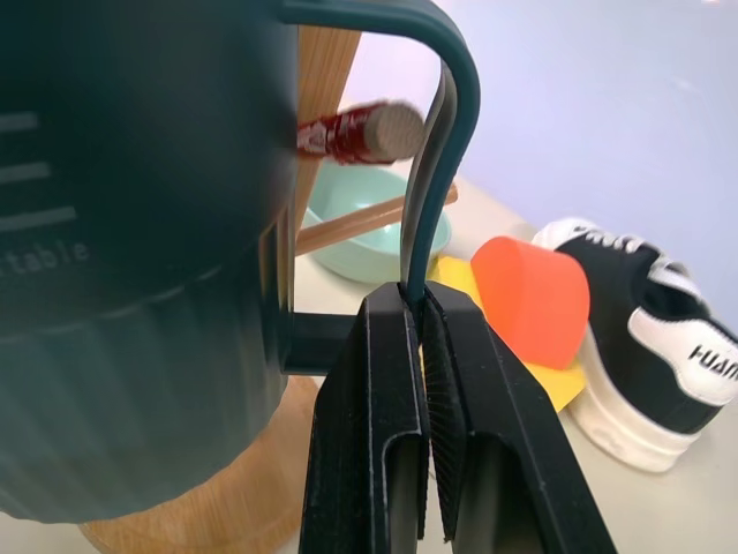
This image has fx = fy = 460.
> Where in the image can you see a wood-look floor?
I don't see the wood-look floor anywhere in the frame.
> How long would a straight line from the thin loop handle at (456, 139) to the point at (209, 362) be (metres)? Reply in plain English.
The distance is about 0.055 m.
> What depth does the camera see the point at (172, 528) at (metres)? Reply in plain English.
Close to 0.184 m.
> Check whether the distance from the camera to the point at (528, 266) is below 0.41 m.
Yes
